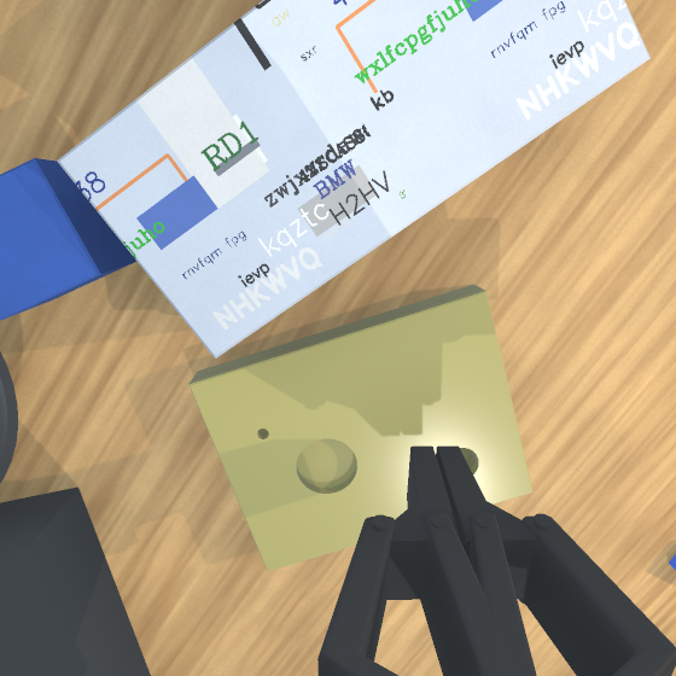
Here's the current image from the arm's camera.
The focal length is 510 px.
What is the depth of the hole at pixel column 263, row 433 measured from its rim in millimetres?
About 5 mm.
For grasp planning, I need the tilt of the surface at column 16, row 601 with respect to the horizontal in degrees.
About 90 degrees.
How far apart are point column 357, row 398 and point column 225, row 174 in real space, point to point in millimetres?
About 89 mm.
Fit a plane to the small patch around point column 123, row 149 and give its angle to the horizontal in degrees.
About 0 degrees.
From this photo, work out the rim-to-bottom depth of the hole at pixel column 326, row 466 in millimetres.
About 4 mm.
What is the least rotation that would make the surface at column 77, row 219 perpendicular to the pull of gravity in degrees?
About 90 degrees.
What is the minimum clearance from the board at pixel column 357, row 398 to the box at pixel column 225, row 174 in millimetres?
About 13 mm.
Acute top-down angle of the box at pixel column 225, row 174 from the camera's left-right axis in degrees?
About 34 degrees.
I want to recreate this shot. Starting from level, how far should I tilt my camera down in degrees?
About 74 degrees.
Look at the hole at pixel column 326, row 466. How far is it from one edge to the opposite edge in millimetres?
About 23 mm.
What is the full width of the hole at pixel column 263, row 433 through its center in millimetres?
About 4 mm.
